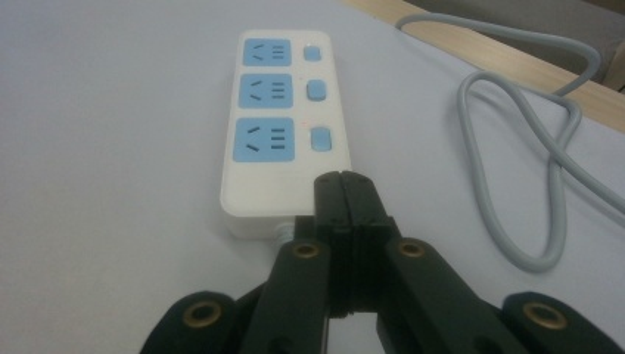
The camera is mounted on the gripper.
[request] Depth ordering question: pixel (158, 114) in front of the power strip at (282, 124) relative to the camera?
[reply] No.
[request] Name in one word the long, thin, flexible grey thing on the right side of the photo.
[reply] Cable
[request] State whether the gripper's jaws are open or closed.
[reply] Closed, with the tips together.
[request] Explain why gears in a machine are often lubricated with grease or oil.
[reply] Lubrication reduces friction and wear between the gear teeth.
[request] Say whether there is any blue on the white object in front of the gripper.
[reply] Yes, it has blue parts.
